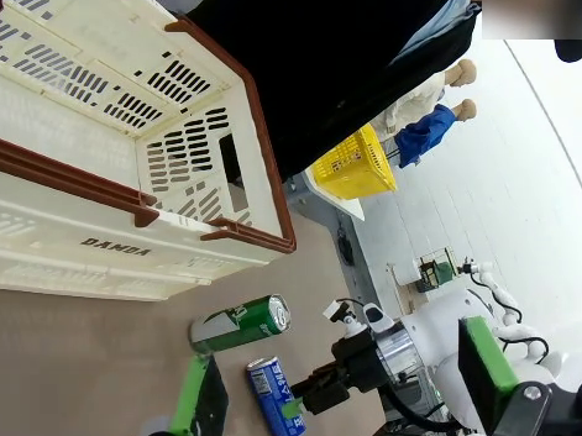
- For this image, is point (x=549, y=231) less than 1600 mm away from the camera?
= No.
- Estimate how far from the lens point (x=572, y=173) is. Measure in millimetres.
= 3760
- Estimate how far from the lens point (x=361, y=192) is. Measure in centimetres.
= 151
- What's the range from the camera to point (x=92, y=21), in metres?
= 0.40
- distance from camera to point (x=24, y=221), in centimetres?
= 26
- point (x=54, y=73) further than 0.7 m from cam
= No.
